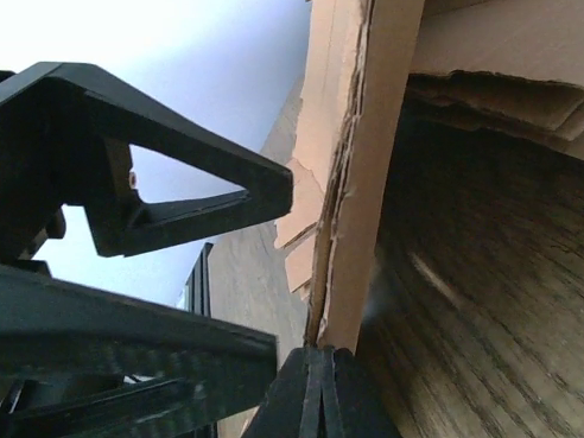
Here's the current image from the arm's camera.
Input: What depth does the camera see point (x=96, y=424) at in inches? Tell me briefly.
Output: Close to 3.8in.
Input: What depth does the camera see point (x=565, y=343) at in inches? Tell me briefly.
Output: Close to 5.4in.
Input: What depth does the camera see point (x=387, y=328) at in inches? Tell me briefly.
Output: Close to 8.7in.
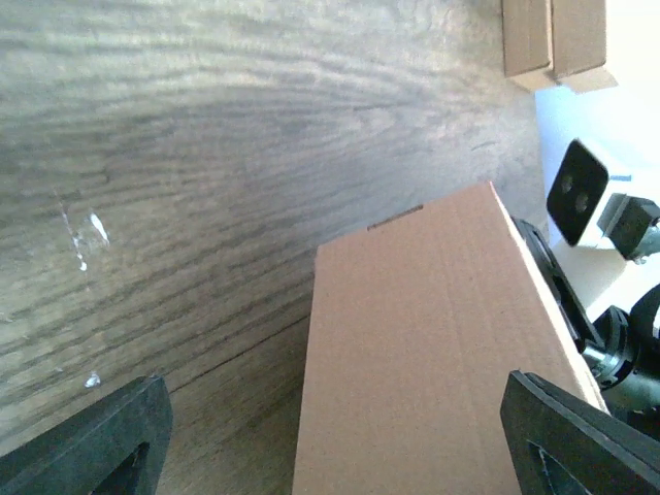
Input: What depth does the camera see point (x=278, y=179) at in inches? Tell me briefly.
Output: Close to 9.4in.
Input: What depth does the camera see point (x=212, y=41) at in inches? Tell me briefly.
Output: Close to 8.2in.
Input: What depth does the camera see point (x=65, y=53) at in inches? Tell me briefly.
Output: Close to 6.3in.
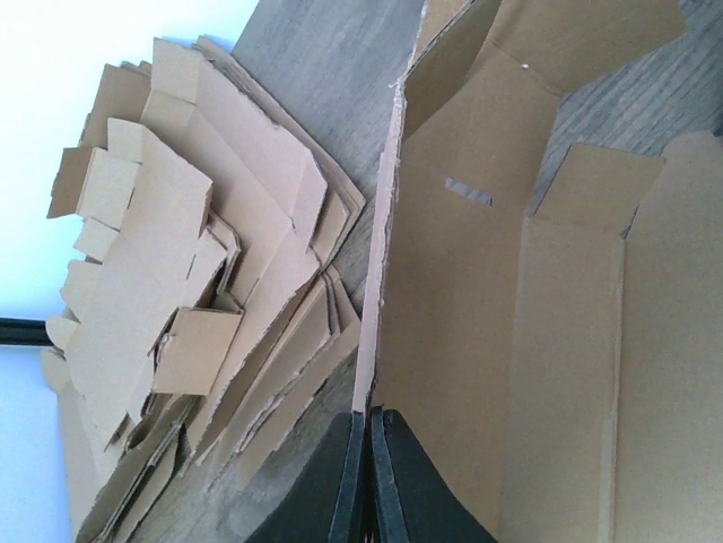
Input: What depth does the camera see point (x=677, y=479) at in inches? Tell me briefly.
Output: Close to 6.6in.
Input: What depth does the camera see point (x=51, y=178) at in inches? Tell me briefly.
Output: Close to 21.2in.
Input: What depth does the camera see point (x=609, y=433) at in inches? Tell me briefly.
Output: Close to 7.2in.
